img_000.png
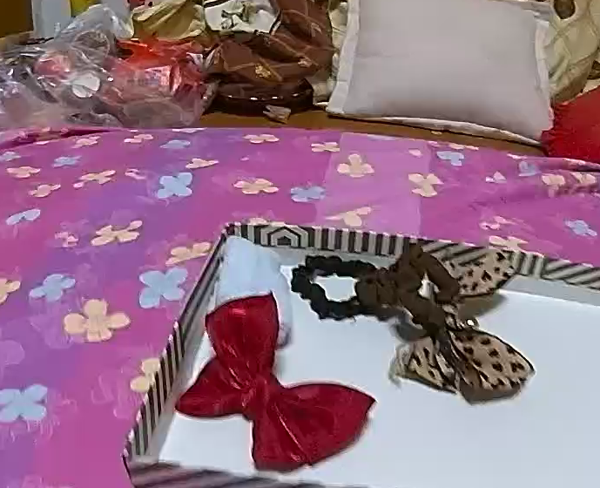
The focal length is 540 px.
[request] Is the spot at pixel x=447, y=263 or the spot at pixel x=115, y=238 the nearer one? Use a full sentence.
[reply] Measured from the camera, the closer of the spot at pixel x=447, y=263 and the spot at pixel x=115, y=238 is the spot at pixel x=447, y=263.
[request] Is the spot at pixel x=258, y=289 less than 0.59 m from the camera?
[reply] Yes.
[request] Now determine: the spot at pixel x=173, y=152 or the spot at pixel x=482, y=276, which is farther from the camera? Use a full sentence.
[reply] Checking the spot at pixel x=173, y=152 against the spot at pixel x=482, y=276, the farther from the camera turns out to be the spot at pixel x=173, y=152.
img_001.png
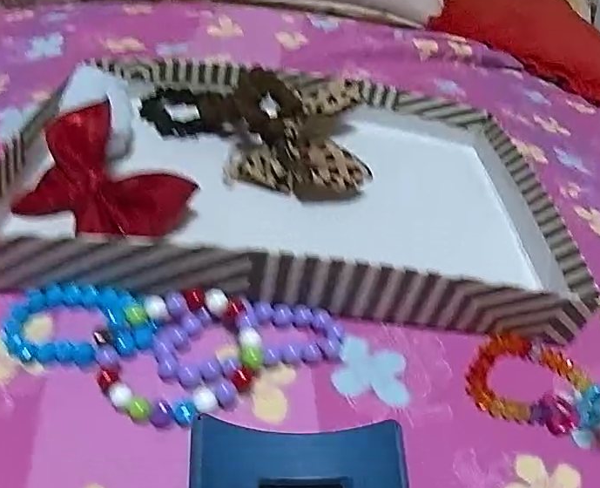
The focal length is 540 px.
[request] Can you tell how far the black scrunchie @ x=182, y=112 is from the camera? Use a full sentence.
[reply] The z-distance from the camera to the black scrunchie @ x=182, y=112 is 0.396 m.
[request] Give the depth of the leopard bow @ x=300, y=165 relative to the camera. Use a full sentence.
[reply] In this image, the depth of the leopard bow @ x=300, y=165 is roughly 0.321 m.
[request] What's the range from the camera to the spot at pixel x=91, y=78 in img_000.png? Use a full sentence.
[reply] The camera is separated from the spot at pixel x=91, y=78 in img_000.png by 0.877 m.
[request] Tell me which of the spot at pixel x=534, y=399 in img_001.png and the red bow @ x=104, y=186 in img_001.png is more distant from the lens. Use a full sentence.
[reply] Between the red bow @ x=104, y=186 in img_001.png and the spot at pixel x=534, y=399 in img_001.png, the one that lies farther from the camera is the red bow @ x=104, y=186 in img_001.png.
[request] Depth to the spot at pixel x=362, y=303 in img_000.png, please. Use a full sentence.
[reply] The estimated depth of the spot at pixel x=362, y=303 in img_000.png from the camera is 0.365 m.
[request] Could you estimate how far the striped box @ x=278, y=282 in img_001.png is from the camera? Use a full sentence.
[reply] The striped box @ x=278, y=282 in img_001.png is at a depth of 0.237 m.
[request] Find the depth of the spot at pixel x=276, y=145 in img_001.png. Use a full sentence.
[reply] The camera sees the spot at pixel x=276, y=145 in img_001.png at a depth of 0.344 m.
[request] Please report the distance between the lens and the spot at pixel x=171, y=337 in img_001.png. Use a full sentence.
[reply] Seen from the camera, the spot at pixel x=171, y=337 in img_001.png lies at a depth of 0.223 m.
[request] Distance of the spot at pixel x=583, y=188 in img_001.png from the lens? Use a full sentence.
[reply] The range from the camera to the spot at pixel x=583, y=188 in img_001.png is 0.444 m.
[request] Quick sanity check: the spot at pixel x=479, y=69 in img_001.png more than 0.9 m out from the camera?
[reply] No.
